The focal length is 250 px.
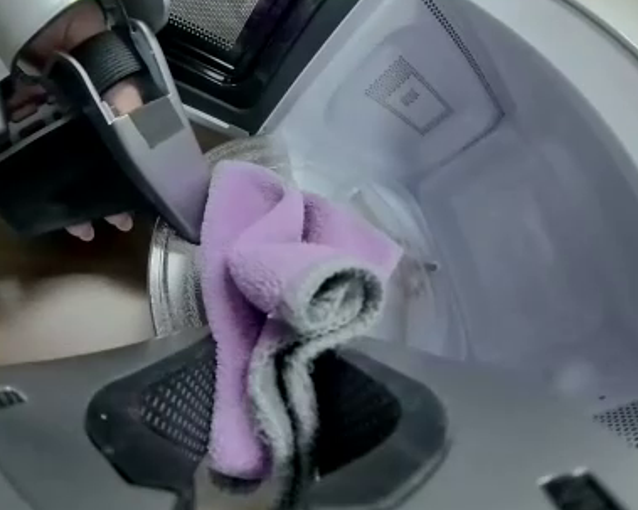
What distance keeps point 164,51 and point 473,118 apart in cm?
37.2

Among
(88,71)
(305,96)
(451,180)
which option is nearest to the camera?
(88,71)

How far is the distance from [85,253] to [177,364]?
126 millimetres

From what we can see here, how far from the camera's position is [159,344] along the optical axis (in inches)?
3.09

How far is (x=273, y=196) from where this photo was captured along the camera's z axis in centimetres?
11.9

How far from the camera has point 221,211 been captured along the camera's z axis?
0.108 m

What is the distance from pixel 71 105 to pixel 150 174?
42 millimetres

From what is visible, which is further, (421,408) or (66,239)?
(66,239)

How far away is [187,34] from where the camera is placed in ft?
0.471

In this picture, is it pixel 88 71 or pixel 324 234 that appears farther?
pixel 324 234

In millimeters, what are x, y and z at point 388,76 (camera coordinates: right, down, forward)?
(78, -180, 223)

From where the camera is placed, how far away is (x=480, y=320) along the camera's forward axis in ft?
1.056

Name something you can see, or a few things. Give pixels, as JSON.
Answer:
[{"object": "purple cloth", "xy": [268, 265]}]

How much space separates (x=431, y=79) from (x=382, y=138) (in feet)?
0.303

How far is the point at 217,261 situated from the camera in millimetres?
98

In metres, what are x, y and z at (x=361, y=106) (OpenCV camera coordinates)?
(0.051, -0.160, 0.251)

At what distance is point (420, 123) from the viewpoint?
303 millimetres

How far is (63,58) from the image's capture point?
0.041m
